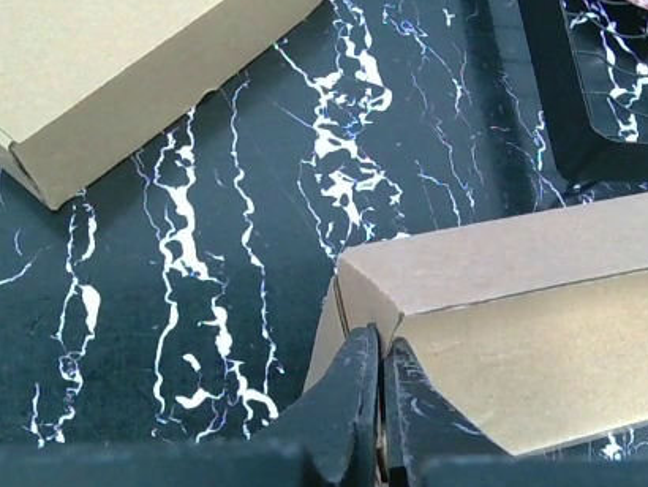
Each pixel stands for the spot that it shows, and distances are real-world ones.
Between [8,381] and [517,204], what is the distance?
0.315 metres

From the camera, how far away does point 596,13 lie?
48.4cm

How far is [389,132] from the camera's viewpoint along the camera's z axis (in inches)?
16.43

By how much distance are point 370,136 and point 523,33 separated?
0.529ft

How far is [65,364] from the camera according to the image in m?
0.338

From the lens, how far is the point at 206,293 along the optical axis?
36.0cm

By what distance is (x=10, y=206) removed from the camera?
372 mm

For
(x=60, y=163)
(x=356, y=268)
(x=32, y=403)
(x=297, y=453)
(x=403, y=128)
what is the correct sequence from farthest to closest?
(x=403, y=128), (x=60, y=163), (x=32, y=403), (x=356, y=268), (x=297, y=453)

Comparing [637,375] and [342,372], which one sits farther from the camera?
[637,375]

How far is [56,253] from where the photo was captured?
1.190 ft

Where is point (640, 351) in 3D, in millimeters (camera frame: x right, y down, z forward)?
(94, 32, 172)

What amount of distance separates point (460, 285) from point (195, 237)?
247 millimetres

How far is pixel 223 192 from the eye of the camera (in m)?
0.388

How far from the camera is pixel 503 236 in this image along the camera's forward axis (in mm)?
168

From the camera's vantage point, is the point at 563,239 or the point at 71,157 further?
the point at 71,157

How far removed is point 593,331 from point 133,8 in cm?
30.7

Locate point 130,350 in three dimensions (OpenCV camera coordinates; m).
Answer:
(-0.104, 0.058, 0.343)

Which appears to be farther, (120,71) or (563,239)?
(120,71)

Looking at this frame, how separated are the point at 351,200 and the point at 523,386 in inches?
9.59

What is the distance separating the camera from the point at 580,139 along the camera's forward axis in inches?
14.36

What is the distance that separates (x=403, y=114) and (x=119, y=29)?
18.2cm

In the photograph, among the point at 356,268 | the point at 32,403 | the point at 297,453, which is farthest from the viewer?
the point at 32,403

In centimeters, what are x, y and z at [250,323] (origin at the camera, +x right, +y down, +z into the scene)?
(-4.1, 4.5, 35.5)
